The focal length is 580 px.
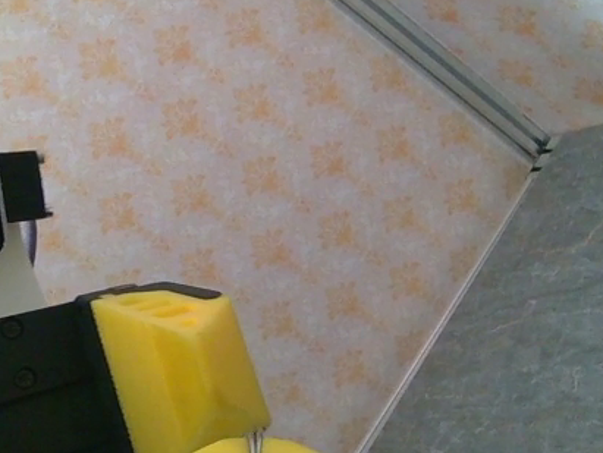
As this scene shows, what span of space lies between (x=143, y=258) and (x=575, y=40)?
0.545m

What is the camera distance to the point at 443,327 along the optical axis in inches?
28.03

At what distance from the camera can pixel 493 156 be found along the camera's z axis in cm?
83.2

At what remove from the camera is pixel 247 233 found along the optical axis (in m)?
0.742

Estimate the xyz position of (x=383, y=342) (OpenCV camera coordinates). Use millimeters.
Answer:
(112, 160, 795)

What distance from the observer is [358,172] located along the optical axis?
78.1 centimetres

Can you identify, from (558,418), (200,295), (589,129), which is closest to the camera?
(200,295)

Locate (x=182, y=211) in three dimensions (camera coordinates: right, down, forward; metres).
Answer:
(-0.151, -0.018, 0.719)

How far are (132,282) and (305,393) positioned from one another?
0.274 meters

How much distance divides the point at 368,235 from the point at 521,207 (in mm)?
193

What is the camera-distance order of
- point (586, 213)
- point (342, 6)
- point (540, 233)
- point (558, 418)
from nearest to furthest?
point (558, 418), point (586, 213), point (540, 233), point (342, 6)

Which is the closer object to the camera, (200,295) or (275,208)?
(200,295)

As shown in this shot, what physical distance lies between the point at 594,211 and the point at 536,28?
20.9cm

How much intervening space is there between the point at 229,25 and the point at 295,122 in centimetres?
14.7

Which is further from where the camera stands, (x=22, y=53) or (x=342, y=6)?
(x=342, y=6)

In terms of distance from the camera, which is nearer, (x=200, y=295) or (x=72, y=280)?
(x=200, y=295)

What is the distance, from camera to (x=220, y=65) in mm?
729

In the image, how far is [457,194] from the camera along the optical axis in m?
0.820

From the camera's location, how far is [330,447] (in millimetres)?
777

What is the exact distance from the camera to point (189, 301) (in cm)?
13.5

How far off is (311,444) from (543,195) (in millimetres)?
437

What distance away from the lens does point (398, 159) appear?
0.795 meters

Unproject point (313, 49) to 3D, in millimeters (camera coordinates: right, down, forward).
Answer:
(14, -231, 760)
